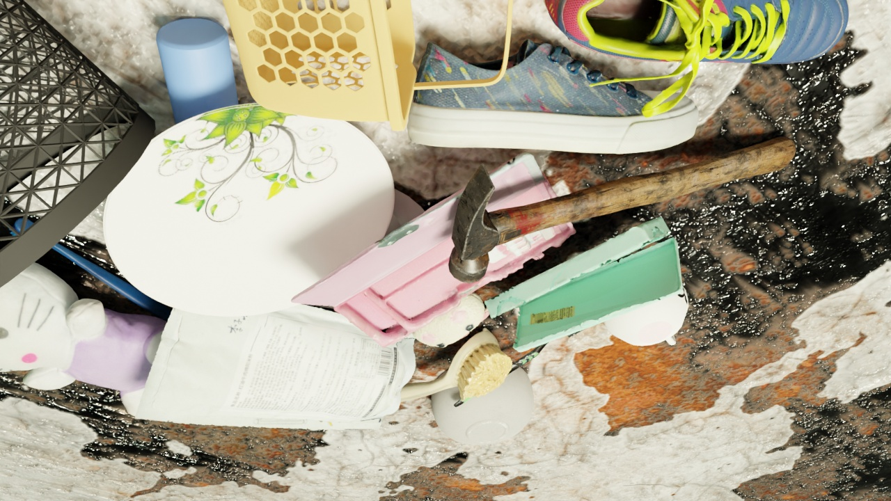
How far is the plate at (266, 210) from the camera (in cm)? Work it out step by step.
Edges: (103, 210), (393, 210)
Actual size ≈ 24.1 cm
Size in pixels = 393 − 103 = 290 px
Focal length ≈ 640 px
Depth = focal length × actual size / size in pixels = 640 × 24.1 / 290 = 53.2 cm
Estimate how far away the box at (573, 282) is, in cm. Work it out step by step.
Edges: (489, 316), (676, 242)
Actual size ≈ 19.6 cm
Size in pixels = √((676 − 489)² + (316 − 242)²) = 201 px
Depth = focal length × actual size / size in pixels = 640 × 19.6 / 201 = 62.4 cm
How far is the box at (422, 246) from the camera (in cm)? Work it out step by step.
Edges: (297, 303), (537, 163)
Actual size ≈ 25.3 cm
Size in pixels = √((537 − 297)² + (303 − 163)²) = 278 px
Depth = focal length × actual size / size in pixels = 640 × 25.3 / 278 = 58.2 cm
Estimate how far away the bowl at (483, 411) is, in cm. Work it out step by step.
Edges: (437, 425), (533, 397)
Actual size ≈ 12.7 cm
Size in pixels = √((533 − 437)² + (425 − 397)²) = 100 px
Depth = focal length × actual size / size in pixels = 640 × 12.7 / 100 = 81.3 cm
